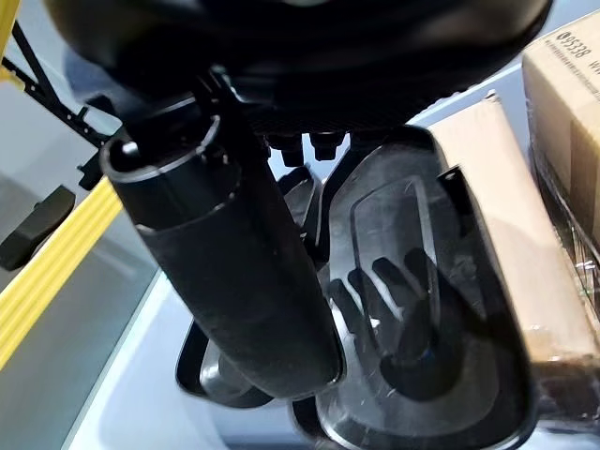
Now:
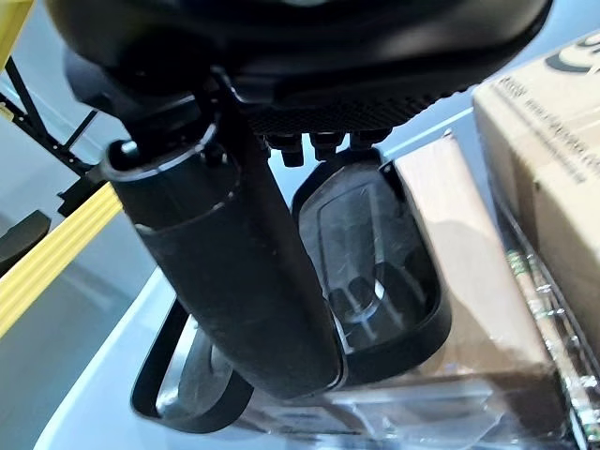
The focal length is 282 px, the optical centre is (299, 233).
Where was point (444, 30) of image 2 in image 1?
on the gripper
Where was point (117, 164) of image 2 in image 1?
on the gripper
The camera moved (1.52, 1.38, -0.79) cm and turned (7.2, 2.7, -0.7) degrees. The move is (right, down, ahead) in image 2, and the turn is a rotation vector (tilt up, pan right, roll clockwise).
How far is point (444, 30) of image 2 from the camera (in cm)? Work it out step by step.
Match in image 1: it moves with the camera, so can't triangulate
Estimated depth ≈ 4.5 cm
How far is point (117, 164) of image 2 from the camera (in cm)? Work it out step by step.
Match in image 1: it moves with the camera, so can't triangulate
Estimated depth ≈ 5.5 cm
